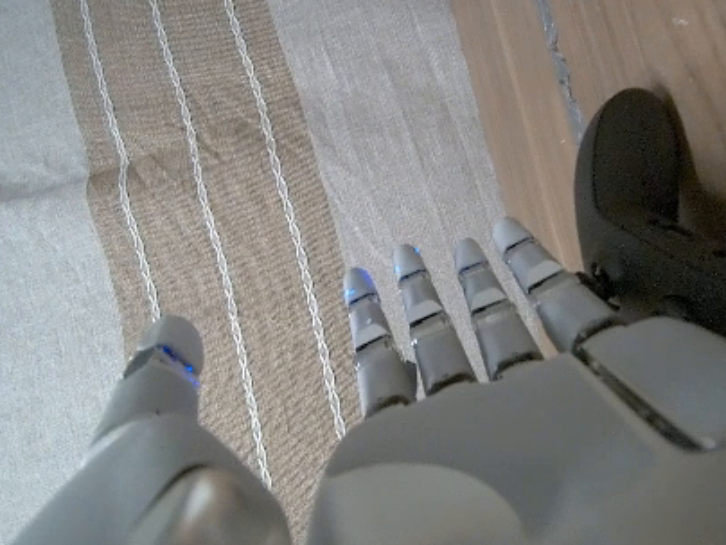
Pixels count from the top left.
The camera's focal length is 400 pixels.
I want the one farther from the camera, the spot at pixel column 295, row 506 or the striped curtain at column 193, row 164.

The striped curtain at column 193, row 164, by depth.

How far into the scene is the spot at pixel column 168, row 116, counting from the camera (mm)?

The spot at pixel column 168, row 116 sits about 604 millimeters away.

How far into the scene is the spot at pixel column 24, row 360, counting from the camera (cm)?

Looks like 60.1 centimeters.

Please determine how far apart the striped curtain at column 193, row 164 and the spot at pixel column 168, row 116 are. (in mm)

Roughly 83 millimeters.

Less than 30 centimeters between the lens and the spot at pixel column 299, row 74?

No.

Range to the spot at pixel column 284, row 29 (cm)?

The camera is 58.4 centimeters from the spot at pixel column 284, row 29.

